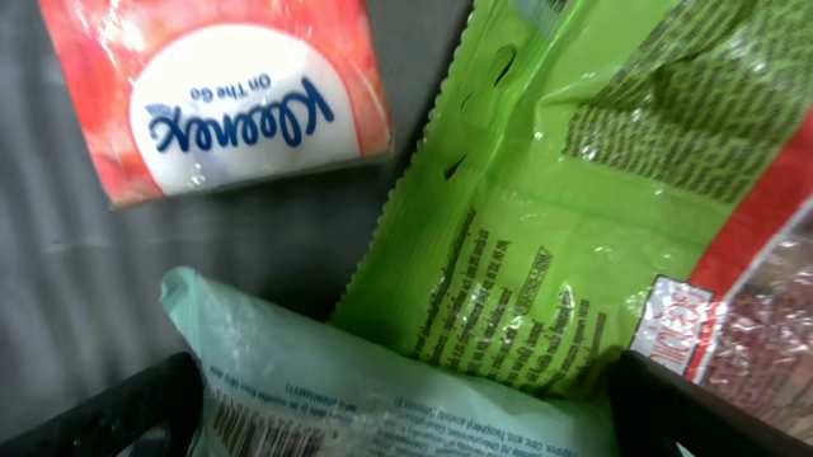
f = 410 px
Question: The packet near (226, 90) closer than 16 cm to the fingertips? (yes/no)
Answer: Yes.

